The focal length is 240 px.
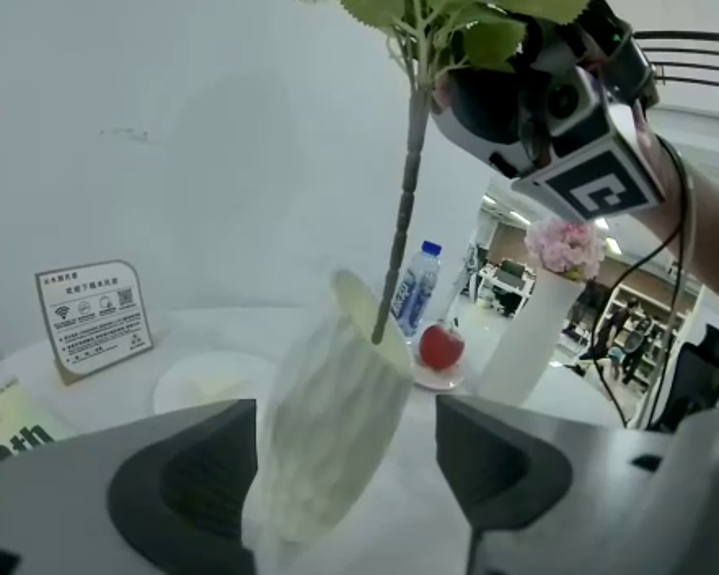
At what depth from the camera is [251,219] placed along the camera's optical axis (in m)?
0.41

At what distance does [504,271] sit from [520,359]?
5266 mm

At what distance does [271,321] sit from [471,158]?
62.5 cm

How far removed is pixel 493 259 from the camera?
5193mm

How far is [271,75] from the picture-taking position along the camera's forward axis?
1.049ft

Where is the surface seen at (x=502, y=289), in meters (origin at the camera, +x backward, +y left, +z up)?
(-4.758, -3.011, -0.050)

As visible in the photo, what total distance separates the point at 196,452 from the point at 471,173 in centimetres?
72.7

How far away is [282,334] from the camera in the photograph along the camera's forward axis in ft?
1.32

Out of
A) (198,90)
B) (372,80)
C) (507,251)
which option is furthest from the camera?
(507,251)

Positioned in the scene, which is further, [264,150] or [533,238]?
[264,150]

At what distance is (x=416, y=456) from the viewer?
253 mm

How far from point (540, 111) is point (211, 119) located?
0.44 m

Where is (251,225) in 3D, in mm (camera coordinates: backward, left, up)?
(-414, 196, 113)

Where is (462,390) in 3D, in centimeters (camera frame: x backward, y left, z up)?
(-39.9, -18.1, -18.1)

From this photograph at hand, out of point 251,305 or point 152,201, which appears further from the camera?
point 251,305

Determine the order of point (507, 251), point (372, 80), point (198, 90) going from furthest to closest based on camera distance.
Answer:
point (507, 251), point (372, 80), point (198, 90)

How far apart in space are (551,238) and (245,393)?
1.502 ft

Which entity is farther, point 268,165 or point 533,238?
point 268,165

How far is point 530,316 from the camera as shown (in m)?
0.34

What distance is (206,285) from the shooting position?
414 millimetres

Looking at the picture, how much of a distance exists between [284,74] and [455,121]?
1.302 ft

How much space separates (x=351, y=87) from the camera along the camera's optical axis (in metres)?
0.38

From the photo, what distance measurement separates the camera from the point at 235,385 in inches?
10.15
